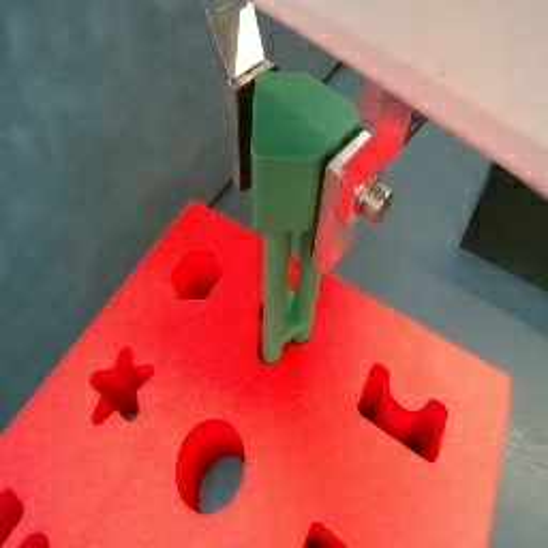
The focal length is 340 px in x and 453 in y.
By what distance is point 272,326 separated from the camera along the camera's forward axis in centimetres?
17.3

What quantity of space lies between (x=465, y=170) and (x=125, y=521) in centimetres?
36.4

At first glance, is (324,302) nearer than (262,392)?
No

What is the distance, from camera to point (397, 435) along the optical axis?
0.196m

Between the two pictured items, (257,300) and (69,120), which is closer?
(257,300)

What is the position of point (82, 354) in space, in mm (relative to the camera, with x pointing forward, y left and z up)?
(205, 114, -36)

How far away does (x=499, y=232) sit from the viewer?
0.860ft

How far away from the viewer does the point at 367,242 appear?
0.300 meters

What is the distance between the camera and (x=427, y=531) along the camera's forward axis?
150 mm

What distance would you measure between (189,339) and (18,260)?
140 millimetres

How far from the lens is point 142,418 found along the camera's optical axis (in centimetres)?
18.4

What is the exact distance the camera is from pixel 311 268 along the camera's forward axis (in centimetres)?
16.2

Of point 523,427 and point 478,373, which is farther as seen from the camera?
point 523,427

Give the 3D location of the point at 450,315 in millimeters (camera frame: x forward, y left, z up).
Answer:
(259, -142, -23)

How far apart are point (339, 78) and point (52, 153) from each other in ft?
1.110

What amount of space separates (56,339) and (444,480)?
0.262 m

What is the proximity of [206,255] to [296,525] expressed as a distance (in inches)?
5.64

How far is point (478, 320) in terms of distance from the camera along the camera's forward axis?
0.839 feet

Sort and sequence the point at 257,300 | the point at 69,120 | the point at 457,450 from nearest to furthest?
1. the point at 457,450
2. the point at 257,300
3. the point at 69,120

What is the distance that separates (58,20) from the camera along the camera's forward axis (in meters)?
0.261

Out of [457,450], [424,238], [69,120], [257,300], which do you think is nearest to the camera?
[457,450]

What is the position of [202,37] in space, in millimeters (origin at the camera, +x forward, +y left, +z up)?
(330, 65, 178)

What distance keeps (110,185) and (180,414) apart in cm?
16.8
